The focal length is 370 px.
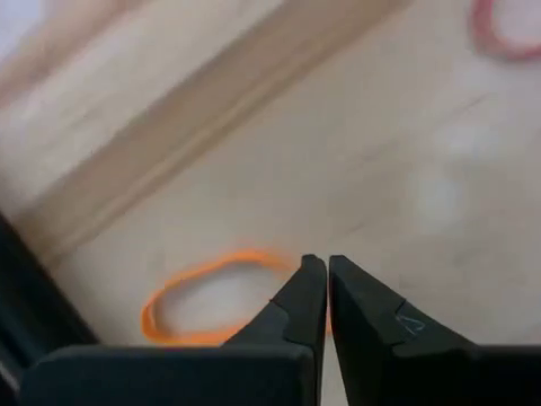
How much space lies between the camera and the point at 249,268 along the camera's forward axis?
135mm

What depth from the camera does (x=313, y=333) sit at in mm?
62

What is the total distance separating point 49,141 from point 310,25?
4.08 inches

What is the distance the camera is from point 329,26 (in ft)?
0.368

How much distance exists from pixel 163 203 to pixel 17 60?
0.073m

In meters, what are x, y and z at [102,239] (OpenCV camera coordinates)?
(-0.065, 0.014, 0.145)

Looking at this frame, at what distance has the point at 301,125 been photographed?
0.396ft

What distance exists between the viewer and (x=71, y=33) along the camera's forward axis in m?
0.130

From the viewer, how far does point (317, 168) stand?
123 millimetres

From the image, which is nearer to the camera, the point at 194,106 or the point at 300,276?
the point at 300,276

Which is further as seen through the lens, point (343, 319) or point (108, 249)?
point (108, 249)

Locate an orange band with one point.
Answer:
(209,296)

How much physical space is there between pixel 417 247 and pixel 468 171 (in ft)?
0.097

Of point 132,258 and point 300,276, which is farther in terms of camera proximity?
point 132,258

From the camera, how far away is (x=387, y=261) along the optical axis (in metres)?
0.125

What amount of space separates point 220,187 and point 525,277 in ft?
0.357

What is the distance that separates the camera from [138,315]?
0.490 feet

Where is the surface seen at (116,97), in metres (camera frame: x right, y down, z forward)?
(-0.054, -0.037, 0.131)
